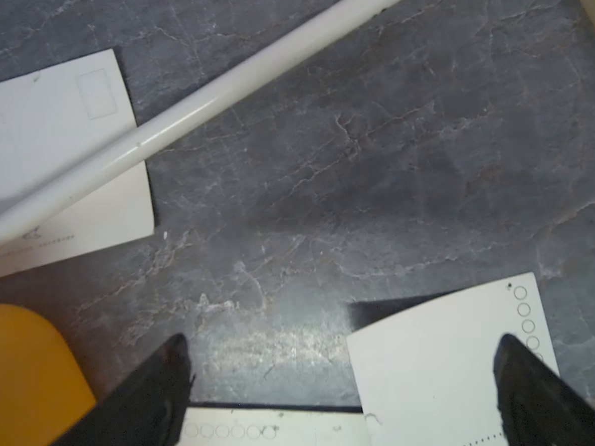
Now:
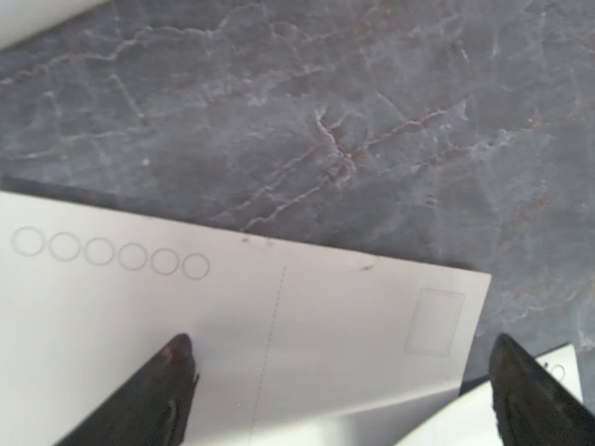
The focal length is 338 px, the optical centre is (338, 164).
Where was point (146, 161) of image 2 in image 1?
[245, 149]
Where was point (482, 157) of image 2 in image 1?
[448, 137]
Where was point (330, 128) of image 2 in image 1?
[344, 124]
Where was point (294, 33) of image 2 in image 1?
[320, 71]
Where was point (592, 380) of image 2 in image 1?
[553, 302]
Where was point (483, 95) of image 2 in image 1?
[446, 95]
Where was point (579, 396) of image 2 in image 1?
[543, 313]
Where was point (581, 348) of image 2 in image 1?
[541, 276]
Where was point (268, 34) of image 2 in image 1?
[305, 74]
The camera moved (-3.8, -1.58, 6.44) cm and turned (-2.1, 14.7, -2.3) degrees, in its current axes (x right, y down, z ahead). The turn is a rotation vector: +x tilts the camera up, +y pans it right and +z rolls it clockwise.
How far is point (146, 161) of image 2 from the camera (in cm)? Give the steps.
In image 1: (245, 149)
Lens distortion: small
With the camera's turn undone = (245, 149) rotated by (2.1, -14.7, 2.3) degrees = (143, 128)
Disparity in y = 128 - 161 = -33 px
Pixels from centre = 128 - 164 = -36 px
Depth = (focal length * move down - pixels from centre * move ahead) / disparity = (338 * (-1.58) - (-36) * 6.44) / (-33) = (-534.04 - (-231.84)) / (-33) = -302.2 / (-33) = 9.2 cm
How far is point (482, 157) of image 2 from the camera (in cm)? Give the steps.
In image 1: (448, 137)
Lens distortion: small
With the camera's turn undone = (448, 137) rotated by (2.1, -14.7, 2.3) degrees = (359, 129)
Disparity in x = 359 - 482 = -123 px
Pixels from centre = 359 - 338 = 21 px
Depth = (focal length * move right - pixels from centre * move ahead) / disparity = (338 * (-3.8) - 21 * 6.44) / (-123) = (-1284.4 - 135.24) / (-123) = -1419.64 / (-123) = 11.5 cm
